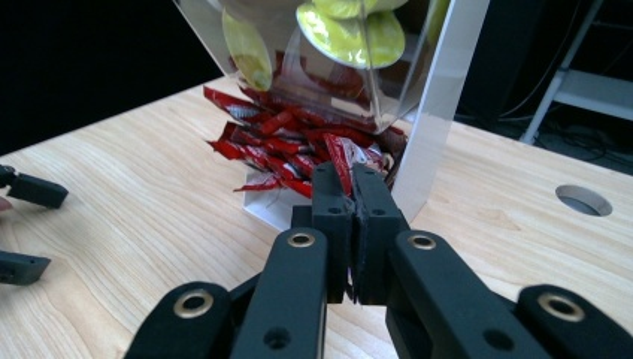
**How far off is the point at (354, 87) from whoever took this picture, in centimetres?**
15.9 centimetres

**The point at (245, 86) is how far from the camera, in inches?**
8.7 inches

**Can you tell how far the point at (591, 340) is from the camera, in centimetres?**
5.0 centimetres

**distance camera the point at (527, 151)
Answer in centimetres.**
40.8 centimetres

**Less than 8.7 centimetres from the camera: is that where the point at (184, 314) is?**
yes

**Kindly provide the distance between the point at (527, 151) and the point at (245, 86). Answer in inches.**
14.5 inches

